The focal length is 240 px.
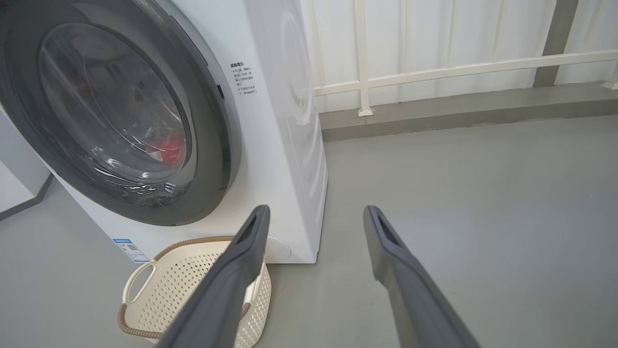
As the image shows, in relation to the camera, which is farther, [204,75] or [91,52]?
[91,52]

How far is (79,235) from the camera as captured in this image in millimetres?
1029

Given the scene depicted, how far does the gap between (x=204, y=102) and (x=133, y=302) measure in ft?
1.519

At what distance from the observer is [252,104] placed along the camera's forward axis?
0.390m

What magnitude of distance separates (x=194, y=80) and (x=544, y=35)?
1.465 m

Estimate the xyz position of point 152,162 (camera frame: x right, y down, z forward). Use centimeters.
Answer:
(-37.9, -7.7, 57.7)

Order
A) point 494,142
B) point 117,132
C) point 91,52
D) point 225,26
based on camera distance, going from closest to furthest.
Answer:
point 225,26 → point 91,52 → point 117,132 → point 494,142

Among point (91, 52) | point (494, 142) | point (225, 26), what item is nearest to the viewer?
point (225, 26)

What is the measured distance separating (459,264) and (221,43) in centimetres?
68.2

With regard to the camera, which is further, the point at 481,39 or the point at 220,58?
the point at 481,39

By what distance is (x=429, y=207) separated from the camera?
2.482 ft

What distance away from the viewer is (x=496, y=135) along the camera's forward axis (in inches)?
39.93

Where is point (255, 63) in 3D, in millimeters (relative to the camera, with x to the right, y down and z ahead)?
(-79, -195, 353)

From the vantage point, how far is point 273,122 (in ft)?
1.327

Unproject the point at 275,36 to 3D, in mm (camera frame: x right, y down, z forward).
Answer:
(-57, -281, 419)

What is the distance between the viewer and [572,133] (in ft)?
3.008

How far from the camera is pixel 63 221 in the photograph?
1.168 meters

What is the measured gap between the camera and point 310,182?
63.3 centimetres

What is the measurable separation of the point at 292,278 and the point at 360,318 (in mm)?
204

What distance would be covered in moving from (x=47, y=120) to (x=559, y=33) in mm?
1819

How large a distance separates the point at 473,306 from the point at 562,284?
204mm

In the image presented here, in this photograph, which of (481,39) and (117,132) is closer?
(117,132)

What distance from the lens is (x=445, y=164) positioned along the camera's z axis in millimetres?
919
